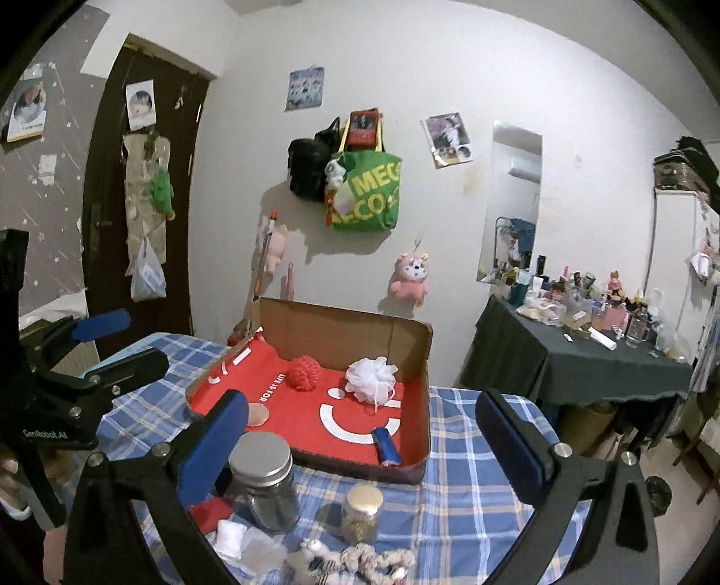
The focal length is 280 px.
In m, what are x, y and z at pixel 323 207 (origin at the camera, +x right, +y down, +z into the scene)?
(-0.191, -0.540, 1.337)

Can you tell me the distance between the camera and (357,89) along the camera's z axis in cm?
110.2

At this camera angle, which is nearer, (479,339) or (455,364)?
(479,339)

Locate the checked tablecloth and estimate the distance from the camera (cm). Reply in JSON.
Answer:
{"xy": [468, 455], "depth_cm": 37.0}

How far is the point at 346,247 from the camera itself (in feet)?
4.547

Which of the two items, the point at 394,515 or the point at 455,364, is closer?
the point at 394,515

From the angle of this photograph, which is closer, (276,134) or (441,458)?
(441,458)

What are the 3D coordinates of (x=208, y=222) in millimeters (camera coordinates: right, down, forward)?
(-943, -553, 1458)

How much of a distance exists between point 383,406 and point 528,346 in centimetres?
65.2

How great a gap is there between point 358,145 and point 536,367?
117.9 cm

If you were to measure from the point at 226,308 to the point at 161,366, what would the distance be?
167.2 cm

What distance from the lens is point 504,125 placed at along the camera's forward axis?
3.441ft

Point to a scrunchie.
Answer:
(383, 560)

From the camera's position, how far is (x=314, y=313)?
1.796 ft

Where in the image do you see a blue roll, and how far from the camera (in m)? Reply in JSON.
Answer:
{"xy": [387, 447], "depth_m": 0.364}

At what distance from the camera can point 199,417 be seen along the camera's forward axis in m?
0.340

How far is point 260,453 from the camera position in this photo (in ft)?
0.679

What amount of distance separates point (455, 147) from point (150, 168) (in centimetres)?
158.8

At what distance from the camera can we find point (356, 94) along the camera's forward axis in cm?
111.4

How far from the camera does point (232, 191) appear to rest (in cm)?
137.8
